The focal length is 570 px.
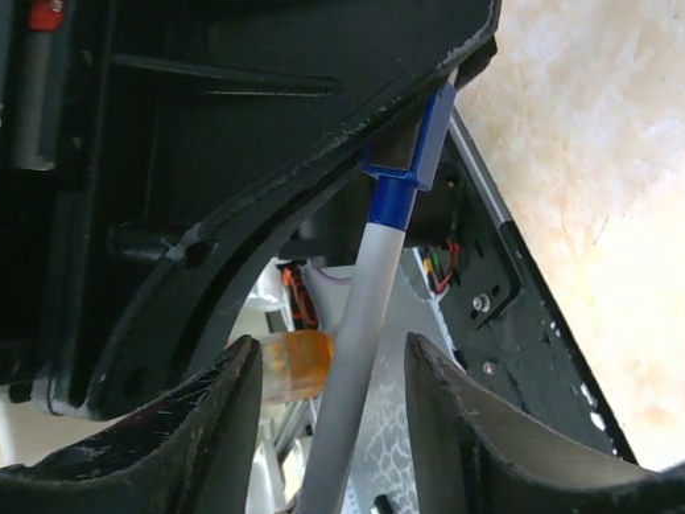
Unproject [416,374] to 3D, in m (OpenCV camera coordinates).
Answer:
(0.016, 0.025, 0.121)

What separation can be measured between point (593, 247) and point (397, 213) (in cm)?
24.8

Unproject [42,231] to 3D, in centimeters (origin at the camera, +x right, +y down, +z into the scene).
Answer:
(-6.4, -0.5, 12.3)

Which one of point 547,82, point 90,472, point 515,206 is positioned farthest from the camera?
point 515,206

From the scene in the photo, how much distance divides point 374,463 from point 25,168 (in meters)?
0.610

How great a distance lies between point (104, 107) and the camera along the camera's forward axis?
0.119 metres

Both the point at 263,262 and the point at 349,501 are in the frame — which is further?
the point at 349,501

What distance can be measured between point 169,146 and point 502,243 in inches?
12.49

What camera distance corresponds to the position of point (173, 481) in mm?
68

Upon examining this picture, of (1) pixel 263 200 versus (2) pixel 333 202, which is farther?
(2) pixel 333 202

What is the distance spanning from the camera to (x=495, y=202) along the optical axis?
1.369ft

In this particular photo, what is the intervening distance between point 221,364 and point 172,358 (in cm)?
2.2

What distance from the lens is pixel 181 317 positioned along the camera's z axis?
12.9 centimetres

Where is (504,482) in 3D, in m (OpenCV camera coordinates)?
(0.018, 0.024, 0.061)

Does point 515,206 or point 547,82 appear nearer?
point 547,82

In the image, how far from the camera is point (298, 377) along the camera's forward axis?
0.727 meters

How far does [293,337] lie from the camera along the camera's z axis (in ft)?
2.443

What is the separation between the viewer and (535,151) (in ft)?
1.223

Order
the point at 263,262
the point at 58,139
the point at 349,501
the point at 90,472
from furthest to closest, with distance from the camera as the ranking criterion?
the point at 349,501 > the point at 263,262 > the point at 58,139 > the point at 90,472

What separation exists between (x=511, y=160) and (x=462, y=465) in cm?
34.9

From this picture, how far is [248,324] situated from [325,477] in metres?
0.845

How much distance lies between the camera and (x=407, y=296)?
55.5 centimetres

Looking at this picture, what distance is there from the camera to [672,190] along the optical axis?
28.0 cm
